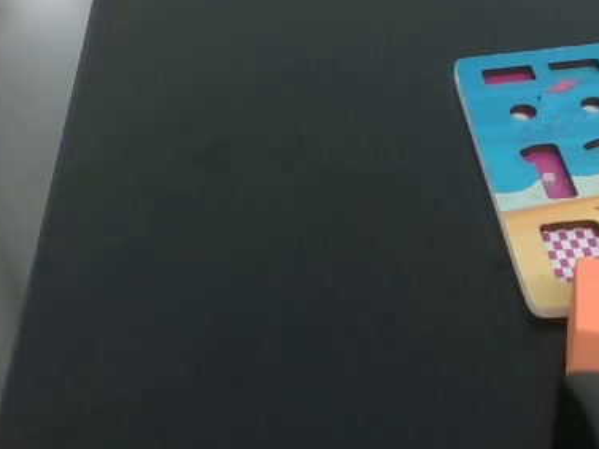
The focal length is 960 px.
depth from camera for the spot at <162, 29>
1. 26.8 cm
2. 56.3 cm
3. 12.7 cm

2. 56.3 cm

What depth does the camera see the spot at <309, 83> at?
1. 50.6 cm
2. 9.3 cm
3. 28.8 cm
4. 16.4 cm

1. 50.6 cm

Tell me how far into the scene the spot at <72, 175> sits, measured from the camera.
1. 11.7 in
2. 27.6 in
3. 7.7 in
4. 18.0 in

4. 18.0 in

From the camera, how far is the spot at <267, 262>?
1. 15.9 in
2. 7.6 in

1. 15.9 in

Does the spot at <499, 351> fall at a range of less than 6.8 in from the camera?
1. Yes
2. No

2. No

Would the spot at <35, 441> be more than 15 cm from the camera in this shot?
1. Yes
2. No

1. Yes

